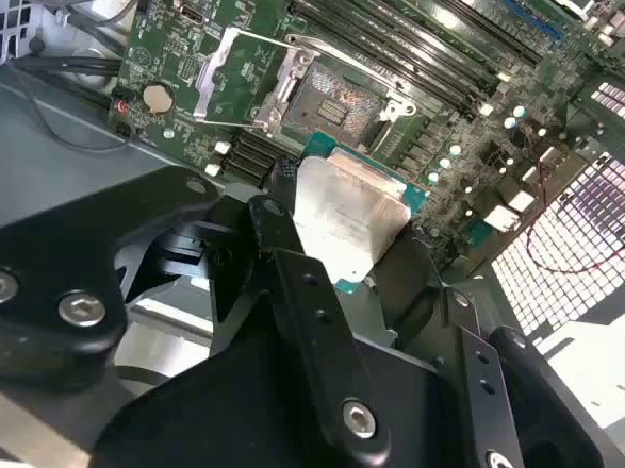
how far away is the spot at (197, 38) from the camera in this shot -> 11 in
how far away is the spot at (323, 295) from the camera in this shot -> 3 in
how far away is the spot at (439, 179) from the camera in this shot -> 13 in
how far away is the spot at (11, 146) from the camera in this shot -> 10 in
how far away is the spot at (380, 174) from the camera in this shot -> 6 in
